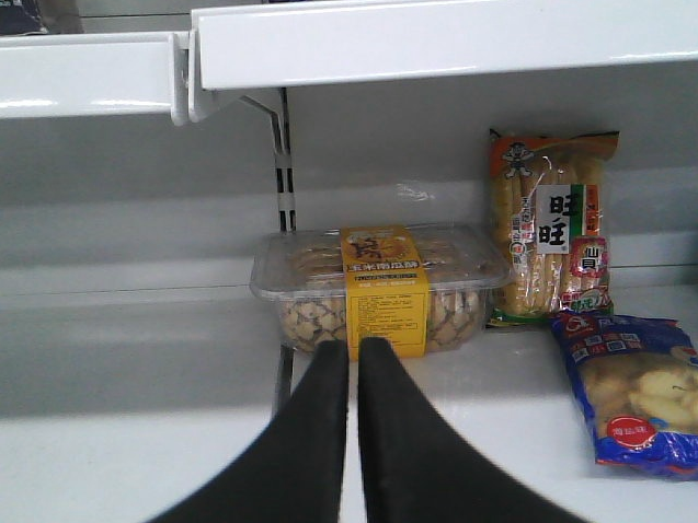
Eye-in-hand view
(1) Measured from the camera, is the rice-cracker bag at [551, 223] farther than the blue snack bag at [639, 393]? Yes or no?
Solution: Yes.
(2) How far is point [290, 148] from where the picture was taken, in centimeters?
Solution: Roughly 56.4 centimeters.
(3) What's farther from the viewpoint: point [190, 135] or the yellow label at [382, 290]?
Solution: Point [190, 135].
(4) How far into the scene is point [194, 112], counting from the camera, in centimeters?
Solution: Roughly 20.9 centimeters.
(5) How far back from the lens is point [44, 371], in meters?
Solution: Roughly 0.521 meters.
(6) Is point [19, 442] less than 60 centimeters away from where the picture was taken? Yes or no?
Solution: Yes.
